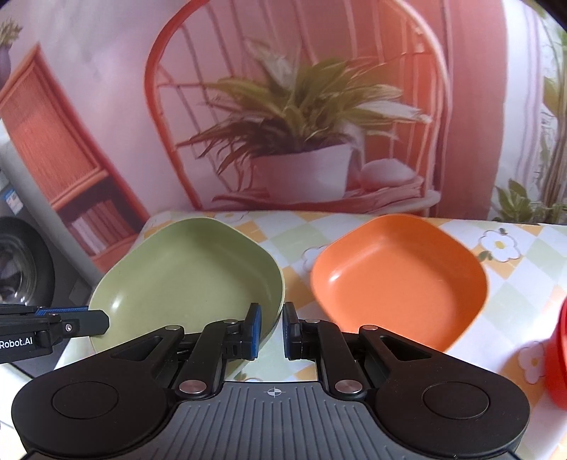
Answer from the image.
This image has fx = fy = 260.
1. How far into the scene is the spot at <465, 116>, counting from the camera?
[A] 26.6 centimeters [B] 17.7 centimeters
A
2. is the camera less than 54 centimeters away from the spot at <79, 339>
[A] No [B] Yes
B
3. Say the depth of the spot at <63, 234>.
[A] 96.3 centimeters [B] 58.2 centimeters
A
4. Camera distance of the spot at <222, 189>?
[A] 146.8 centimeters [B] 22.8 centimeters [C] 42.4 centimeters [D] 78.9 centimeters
C
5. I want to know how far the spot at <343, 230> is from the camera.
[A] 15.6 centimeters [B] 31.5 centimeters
B
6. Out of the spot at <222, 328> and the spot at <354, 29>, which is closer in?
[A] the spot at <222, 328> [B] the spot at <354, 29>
A
